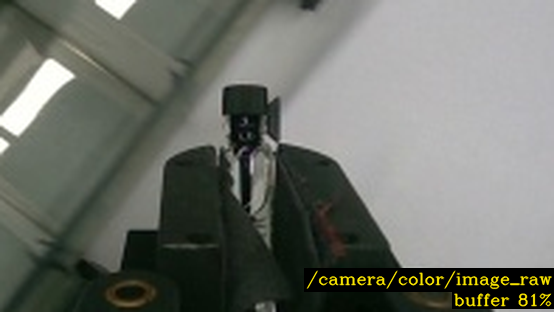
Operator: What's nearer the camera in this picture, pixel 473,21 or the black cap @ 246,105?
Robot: the black cap @ 246,105
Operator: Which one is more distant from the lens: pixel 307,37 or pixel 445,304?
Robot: pixel 307,37
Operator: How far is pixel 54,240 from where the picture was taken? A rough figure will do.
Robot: about 12 cm
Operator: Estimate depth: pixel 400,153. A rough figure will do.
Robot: about 18 cm
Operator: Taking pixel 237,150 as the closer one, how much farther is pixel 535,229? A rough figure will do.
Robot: about 6 cm
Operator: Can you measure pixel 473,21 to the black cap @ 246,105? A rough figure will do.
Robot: about 10 cm
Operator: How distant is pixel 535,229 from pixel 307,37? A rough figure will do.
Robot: about 8 cm
